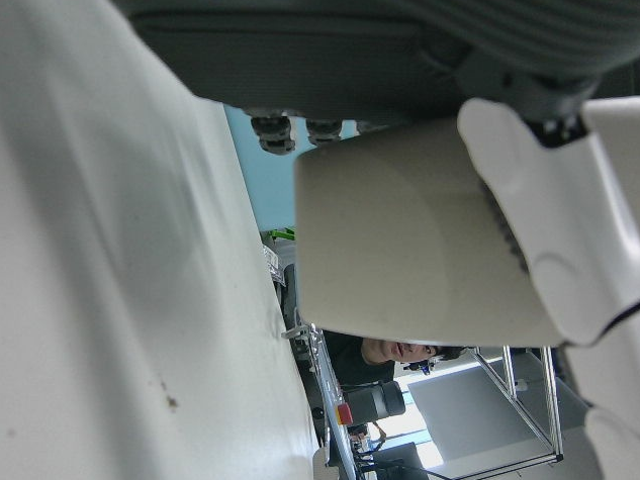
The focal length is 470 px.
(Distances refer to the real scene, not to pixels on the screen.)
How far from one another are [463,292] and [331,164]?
0.044 meters

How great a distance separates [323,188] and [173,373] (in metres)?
0.081

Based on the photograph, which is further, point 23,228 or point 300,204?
point 300,204

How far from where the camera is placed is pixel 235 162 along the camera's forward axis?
0.404 metres

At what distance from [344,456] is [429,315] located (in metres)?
0.616

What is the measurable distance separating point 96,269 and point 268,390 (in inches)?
8.04

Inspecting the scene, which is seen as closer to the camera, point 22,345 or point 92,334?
point 22,345

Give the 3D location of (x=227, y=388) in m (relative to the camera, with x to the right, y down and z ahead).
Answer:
(-0.041, 0.066, 0.209)

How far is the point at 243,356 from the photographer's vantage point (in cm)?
25.4

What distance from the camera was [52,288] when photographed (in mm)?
96

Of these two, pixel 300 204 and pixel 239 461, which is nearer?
pixel 300 204

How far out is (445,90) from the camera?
0.302 ft

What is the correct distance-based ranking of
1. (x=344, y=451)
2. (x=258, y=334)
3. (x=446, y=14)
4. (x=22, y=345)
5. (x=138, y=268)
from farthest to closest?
(x=344, y=451)
(x=258, y=334)
(x=138, y=268)
(x=22, y=345)
(x=446, y=14)

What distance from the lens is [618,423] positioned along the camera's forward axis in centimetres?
8.0

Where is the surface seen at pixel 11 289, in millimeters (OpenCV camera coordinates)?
(-55, 9, 84)

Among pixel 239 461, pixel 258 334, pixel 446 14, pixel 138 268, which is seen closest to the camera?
pixel 446 14

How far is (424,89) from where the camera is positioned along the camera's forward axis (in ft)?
0.302

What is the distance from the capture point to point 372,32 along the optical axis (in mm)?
75

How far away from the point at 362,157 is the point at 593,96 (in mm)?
85

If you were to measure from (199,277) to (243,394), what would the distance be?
0.223 ft

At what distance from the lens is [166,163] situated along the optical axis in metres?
0.199

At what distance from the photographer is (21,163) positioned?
96mm

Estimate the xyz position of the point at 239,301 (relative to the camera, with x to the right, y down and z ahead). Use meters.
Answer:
(-0.048, 0.037, 0.277)
